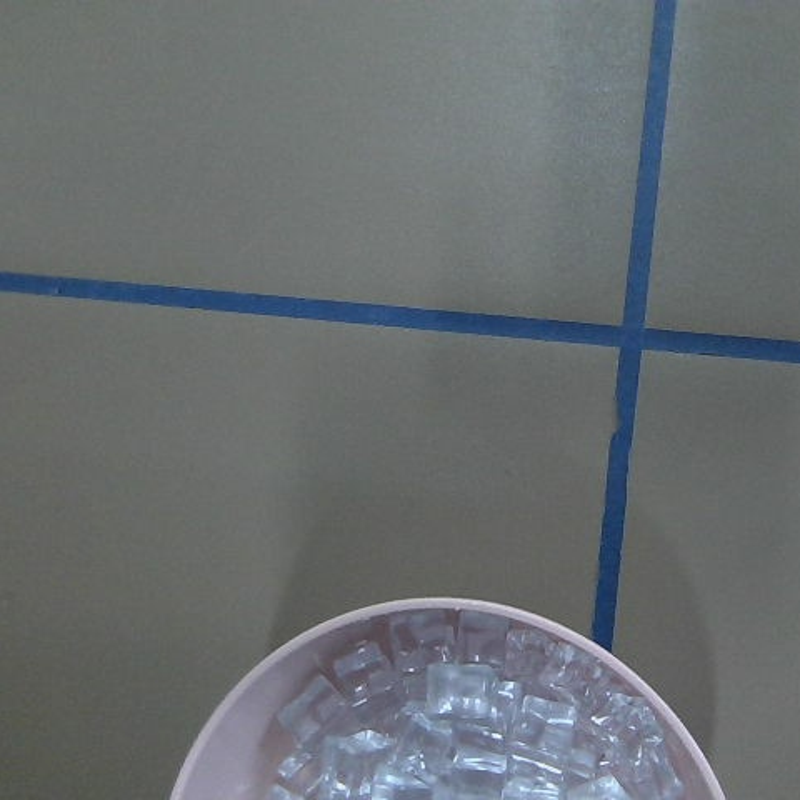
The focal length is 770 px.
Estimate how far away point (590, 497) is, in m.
0.36
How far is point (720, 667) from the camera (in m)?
0.35
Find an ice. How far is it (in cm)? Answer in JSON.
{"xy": [459, 687], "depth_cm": 28.7}
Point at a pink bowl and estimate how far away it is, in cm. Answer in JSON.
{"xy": [235, 750], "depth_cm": 29.3}
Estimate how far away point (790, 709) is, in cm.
34.5
